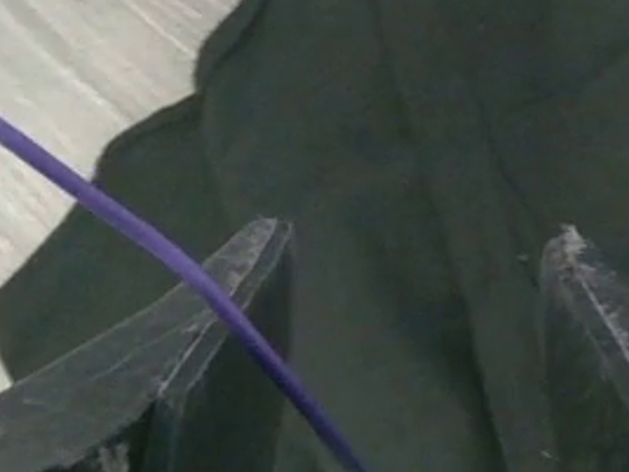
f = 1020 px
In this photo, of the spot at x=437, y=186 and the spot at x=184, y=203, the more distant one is the spot at x=184, y=203.
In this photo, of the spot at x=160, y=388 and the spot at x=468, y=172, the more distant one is the spot at x=468, y=172.
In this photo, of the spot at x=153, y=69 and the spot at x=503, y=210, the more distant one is the spot at x=153, y=69.
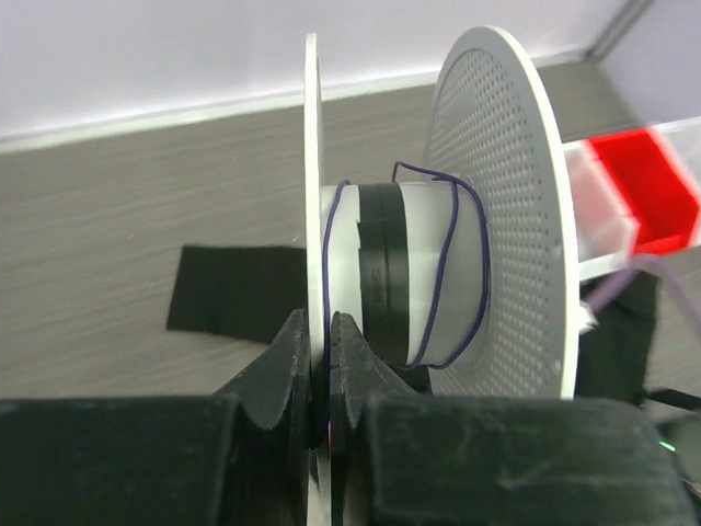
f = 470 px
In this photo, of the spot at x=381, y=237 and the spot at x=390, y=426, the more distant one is the spot at x=381, y=237.
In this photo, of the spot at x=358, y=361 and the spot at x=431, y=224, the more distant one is the spot at x=431, y=224.
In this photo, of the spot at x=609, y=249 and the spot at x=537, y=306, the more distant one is the spot at x=609, y=249.
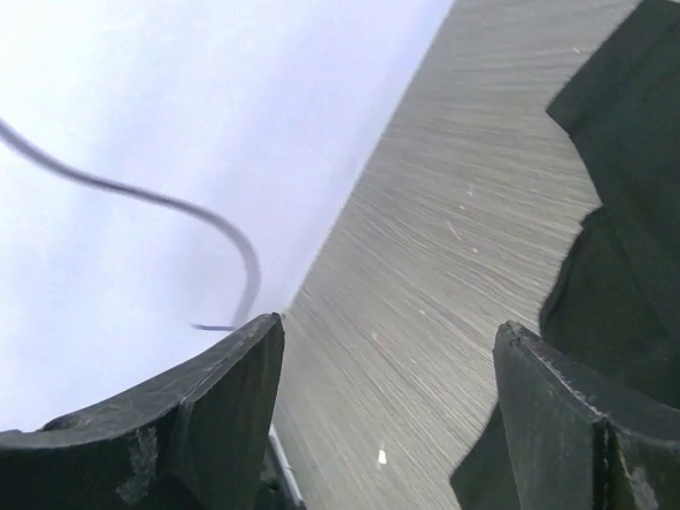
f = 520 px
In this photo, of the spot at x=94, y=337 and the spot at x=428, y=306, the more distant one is the spot at x=94, y=337.
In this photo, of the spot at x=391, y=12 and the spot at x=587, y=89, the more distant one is the spot at x=391, y=12.
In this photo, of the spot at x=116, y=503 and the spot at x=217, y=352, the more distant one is the spot at x=217, y=352.
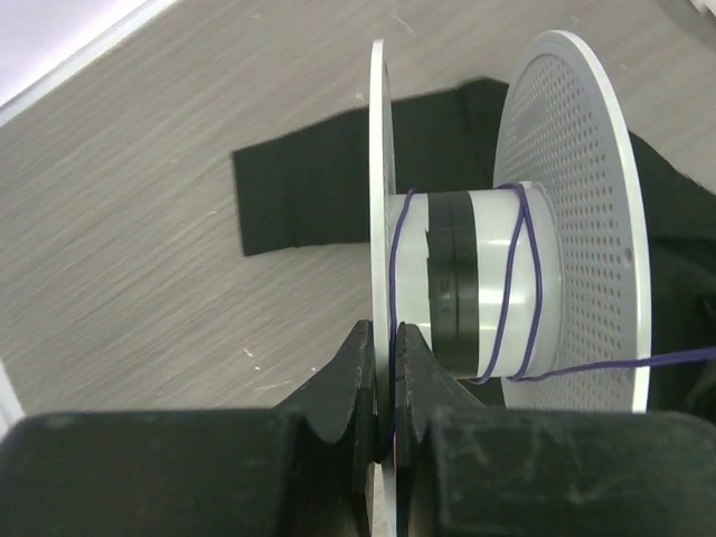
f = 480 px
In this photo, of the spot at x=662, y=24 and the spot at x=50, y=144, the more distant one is the spot at x=50, y=144.
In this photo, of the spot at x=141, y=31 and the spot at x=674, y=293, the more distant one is the spot at x=141, y=31.
